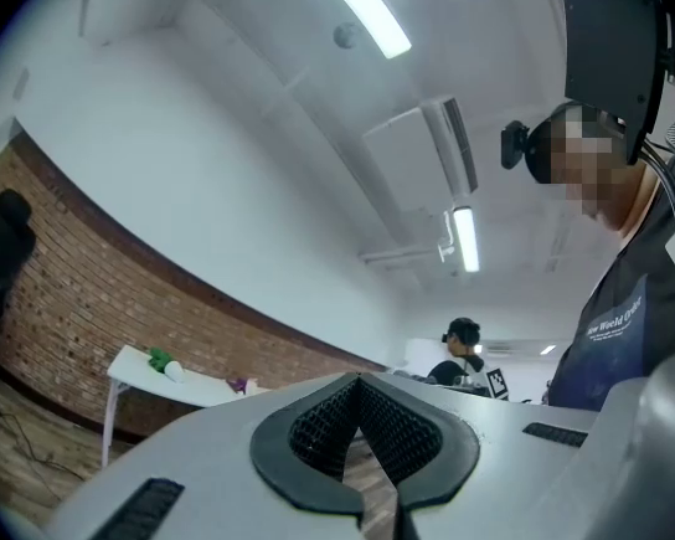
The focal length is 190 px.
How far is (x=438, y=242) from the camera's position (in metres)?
2.138

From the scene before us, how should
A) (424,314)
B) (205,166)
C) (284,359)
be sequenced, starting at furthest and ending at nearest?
(424,314) → (284,359) → (205,166)

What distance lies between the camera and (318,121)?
1778 mm

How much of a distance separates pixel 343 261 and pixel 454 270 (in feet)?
6.139

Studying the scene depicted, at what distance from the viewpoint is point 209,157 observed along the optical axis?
139.8 centimetres

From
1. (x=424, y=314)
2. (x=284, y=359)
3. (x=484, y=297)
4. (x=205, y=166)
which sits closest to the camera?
(x=205, y=166)

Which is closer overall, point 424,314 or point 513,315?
point 513,315

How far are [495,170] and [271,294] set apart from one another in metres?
2.921

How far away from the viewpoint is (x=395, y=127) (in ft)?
4.167

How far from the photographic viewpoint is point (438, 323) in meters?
3.314

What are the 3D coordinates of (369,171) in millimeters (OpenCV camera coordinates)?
(382, -1253, 2243)

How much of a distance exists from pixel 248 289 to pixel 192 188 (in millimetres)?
978

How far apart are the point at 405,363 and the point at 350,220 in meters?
3.054

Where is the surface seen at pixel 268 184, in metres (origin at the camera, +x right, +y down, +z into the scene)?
(-0.721, -0.890, 1.851)

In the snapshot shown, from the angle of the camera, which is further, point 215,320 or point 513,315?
point 513,315

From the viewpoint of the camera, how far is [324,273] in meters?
2.325

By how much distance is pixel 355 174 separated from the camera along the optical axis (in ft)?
7.061

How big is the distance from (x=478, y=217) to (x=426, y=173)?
153.3 cm

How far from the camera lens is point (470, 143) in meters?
1.599

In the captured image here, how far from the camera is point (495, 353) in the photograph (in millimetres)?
2677

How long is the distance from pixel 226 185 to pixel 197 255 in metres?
0.671

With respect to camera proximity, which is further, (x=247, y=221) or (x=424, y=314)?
(x=424, y=314)

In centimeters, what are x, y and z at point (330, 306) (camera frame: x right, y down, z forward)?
(-8.8, 45.2, 234.1)
